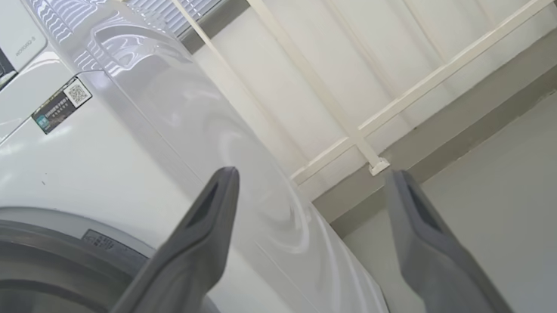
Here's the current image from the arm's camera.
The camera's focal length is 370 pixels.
### the depth at the spot at pixel (158,143) in mm? Digits only.
402

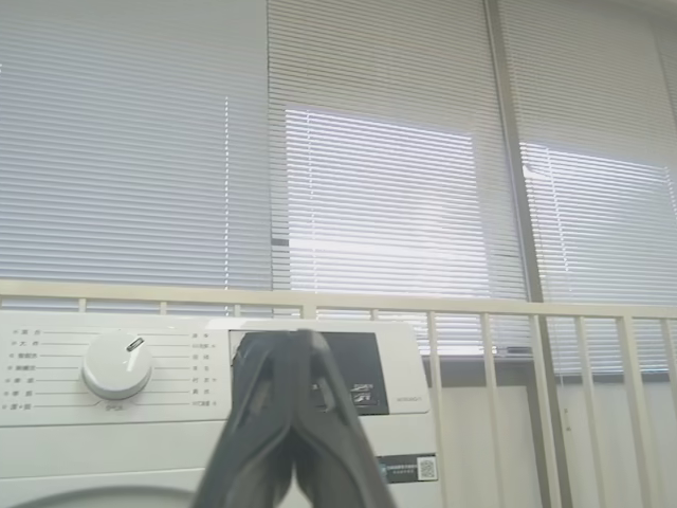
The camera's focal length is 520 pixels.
### the depth at the spot at pixel (40,54) in mm? Digits only.
1303

